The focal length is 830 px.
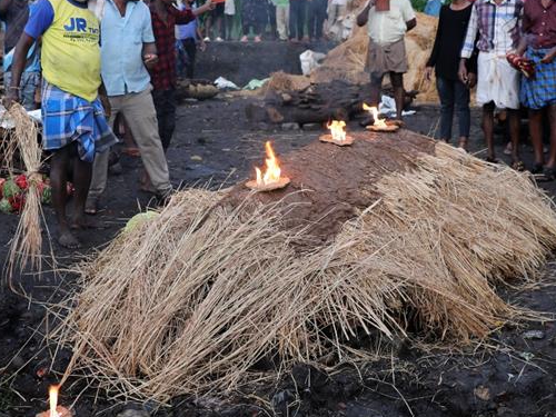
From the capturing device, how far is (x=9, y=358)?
433 cm

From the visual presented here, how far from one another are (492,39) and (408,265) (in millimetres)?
4372

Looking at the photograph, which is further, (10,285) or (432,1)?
(432,1)

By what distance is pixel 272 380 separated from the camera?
3796mm

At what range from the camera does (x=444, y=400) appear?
12.2 feet

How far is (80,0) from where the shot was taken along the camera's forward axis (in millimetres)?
5881

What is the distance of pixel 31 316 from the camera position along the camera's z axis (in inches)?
185

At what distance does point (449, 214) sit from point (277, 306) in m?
1.47

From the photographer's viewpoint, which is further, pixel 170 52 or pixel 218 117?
pixel 218 117

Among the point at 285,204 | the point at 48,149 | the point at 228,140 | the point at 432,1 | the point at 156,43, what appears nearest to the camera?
the point at 285,204

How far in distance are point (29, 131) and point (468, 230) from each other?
287 centimetres

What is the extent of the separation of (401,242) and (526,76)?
3798mm

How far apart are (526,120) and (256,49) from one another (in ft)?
27.8

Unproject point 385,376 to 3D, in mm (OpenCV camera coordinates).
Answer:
(496, 776, 3830)

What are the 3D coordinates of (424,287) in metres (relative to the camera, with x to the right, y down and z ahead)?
(0.72, 0.39, 4.09)

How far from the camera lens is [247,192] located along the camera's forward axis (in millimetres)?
4486

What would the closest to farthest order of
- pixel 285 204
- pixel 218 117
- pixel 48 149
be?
pixel 285 204 < pixel 48 149 < pixel 218 117

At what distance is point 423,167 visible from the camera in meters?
5.30

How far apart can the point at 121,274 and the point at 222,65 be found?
1248 cm

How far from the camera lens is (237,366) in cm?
385

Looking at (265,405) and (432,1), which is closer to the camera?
(265,405)

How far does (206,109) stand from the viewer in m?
12.5

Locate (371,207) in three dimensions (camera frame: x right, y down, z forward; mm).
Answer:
(518, -6, 4569)
